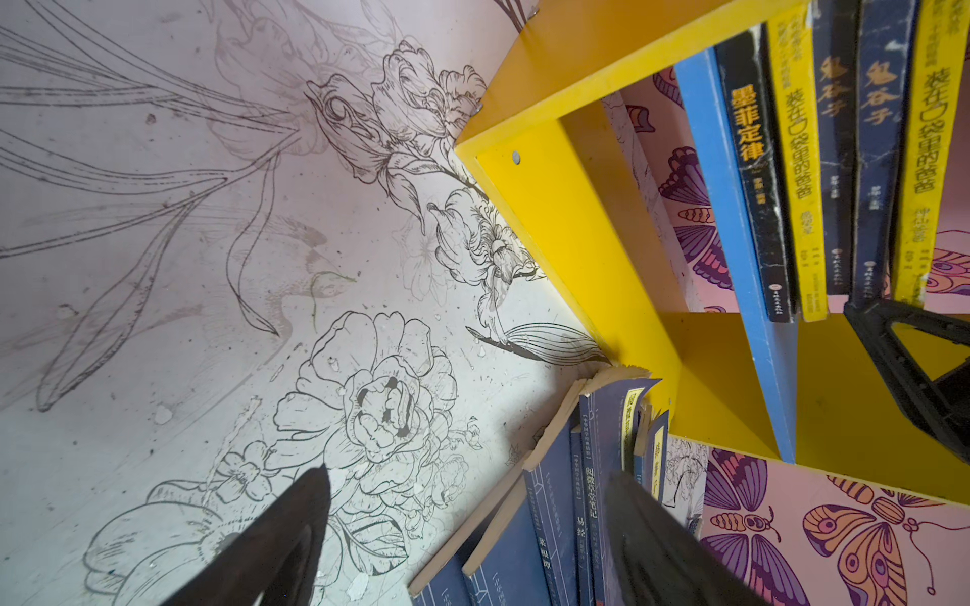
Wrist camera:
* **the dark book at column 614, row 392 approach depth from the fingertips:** 16.8 cm
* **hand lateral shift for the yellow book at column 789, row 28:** 12.7 cm to the right
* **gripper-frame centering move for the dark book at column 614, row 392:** 13.3 cm to the right / 11.7 cm down
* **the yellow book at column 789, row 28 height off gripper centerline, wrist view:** 11.5 cm up
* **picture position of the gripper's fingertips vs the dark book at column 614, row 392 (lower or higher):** lower
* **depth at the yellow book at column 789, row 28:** 13.1 cm
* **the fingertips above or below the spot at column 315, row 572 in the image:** above
